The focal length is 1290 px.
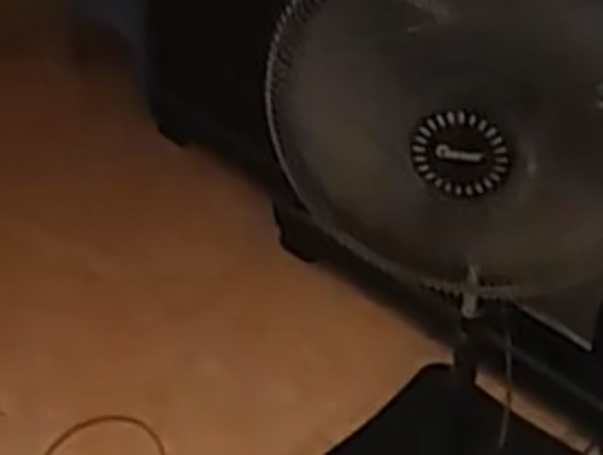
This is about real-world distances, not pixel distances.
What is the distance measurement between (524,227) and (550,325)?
579 millimetres

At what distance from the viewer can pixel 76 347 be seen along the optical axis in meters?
2.17

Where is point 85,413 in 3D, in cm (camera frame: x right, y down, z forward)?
(-33.6, 29.3, 208.0)

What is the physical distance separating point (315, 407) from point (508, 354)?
0.32 metres

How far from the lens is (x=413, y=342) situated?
80.79 inches

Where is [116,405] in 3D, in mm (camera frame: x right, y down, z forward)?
(-290, 281, 2087)

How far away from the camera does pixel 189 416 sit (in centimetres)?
204.3

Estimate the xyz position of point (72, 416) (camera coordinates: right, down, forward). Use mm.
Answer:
(-355, 295, 2069)

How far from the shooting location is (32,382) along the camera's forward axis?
6.984ft

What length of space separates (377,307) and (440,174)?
882mm

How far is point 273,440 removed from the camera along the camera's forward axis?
78.69 inches

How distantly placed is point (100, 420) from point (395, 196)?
86.8cm

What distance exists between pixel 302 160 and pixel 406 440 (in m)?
0.74

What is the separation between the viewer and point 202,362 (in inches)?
82.65

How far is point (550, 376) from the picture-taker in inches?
75.04

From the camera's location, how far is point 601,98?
158.9 cm

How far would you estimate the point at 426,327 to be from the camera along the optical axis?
2070 millimetres
